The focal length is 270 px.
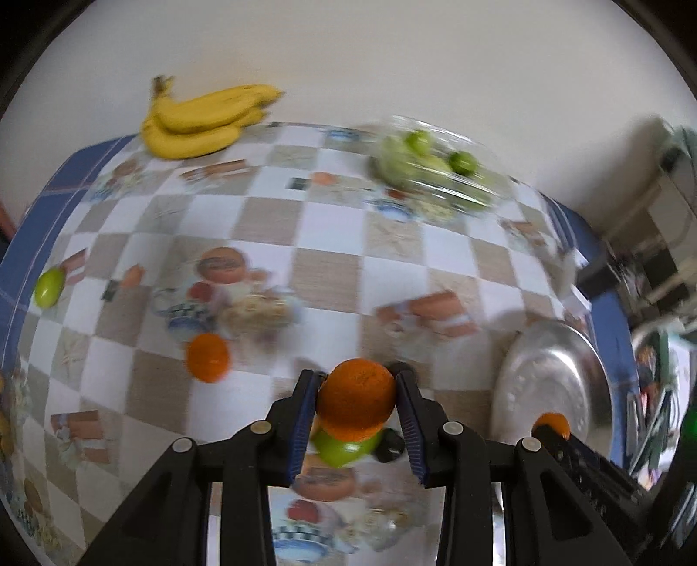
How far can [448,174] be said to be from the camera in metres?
0.269

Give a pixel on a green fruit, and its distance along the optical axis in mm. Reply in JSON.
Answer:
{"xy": [343, 448], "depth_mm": 157}

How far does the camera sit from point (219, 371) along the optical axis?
0.562 feet

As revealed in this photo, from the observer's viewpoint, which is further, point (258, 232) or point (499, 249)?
point (499, 249)

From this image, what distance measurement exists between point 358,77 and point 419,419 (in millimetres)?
431

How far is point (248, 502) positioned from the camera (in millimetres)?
44

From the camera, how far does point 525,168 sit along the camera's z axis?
15.12 inches

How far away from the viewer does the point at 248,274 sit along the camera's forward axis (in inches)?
9.04

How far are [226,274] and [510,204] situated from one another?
423 mm

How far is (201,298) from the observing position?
21.2cm

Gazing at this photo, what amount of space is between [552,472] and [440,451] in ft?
0.115

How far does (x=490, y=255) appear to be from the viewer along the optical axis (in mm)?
298

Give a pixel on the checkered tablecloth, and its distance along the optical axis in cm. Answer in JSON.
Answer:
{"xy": [330, 270], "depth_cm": 24.6}

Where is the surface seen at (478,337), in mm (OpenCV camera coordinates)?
(125, 31, 246)

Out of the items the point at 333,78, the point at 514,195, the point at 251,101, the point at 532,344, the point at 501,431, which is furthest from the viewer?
the point at 514,195

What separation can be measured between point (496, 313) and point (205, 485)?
29.0 cm

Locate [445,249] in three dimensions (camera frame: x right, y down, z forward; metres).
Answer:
(0.104, -0.064, 0.285)

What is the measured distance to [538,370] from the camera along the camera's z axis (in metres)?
0.242

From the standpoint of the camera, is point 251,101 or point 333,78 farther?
point 333,78
